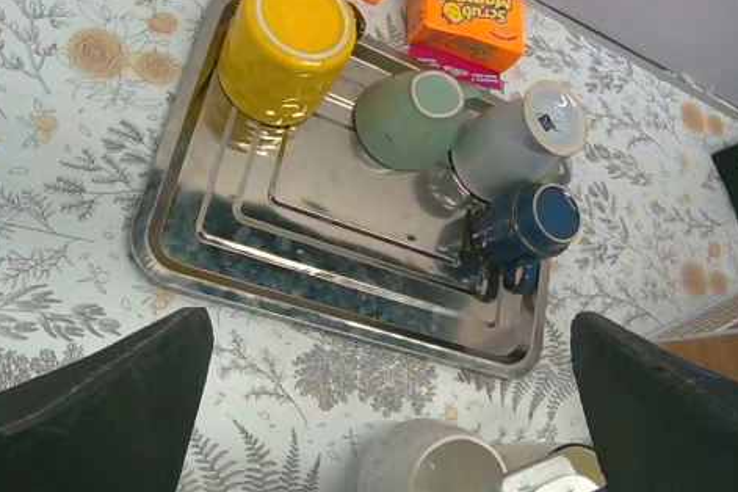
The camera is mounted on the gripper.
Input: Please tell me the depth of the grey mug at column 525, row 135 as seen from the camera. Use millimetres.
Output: 495
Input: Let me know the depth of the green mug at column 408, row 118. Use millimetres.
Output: 487
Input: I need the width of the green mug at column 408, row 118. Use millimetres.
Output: 87
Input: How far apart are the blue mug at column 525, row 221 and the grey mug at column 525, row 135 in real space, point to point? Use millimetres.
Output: 70
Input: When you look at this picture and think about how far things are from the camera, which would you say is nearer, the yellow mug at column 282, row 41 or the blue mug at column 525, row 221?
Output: yellow mug
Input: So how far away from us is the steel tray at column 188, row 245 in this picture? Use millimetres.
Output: 439
